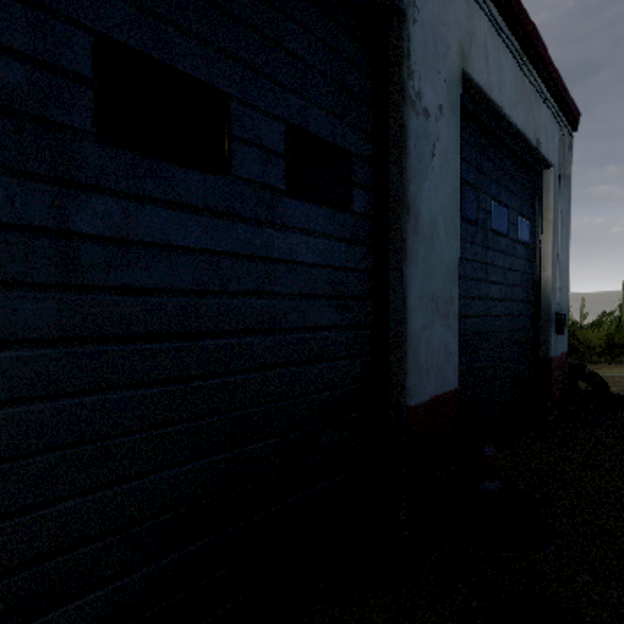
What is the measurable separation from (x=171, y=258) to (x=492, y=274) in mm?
4374

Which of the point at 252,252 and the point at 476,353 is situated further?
the point at 476,353

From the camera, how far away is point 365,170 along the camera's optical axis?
346cm

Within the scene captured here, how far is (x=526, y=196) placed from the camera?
7.00 meters

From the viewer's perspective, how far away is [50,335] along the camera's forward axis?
1.66m

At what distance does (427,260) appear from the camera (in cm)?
384

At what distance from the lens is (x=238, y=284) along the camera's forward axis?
2.43 meters

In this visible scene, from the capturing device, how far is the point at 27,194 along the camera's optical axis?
1.61 meters

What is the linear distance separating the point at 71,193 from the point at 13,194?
7.7 inches

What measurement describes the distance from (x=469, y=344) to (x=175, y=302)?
366 cm

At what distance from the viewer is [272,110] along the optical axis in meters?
2.66

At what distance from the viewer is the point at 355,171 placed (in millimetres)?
3346

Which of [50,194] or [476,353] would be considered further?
[476,353]

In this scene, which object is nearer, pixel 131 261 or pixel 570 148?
pixel 131 261

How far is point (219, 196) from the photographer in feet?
7.66

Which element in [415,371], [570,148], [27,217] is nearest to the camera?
[27,217]

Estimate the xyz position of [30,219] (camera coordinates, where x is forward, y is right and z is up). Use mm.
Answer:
(1618, -827, 270)

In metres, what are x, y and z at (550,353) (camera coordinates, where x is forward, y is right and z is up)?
(7.54, 3.06, -0.56)

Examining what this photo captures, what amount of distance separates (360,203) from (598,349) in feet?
80.8

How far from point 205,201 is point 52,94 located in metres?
0.70

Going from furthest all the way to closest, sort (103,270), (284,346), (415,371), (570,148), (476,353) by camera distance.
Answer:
(570,148)
(476,353)
(415,371)
(284,346)
(103,270)

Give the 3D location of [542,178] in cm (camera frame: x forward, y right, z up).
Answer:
(747, 285, 164)

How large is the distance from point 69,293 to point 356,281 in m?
1.93
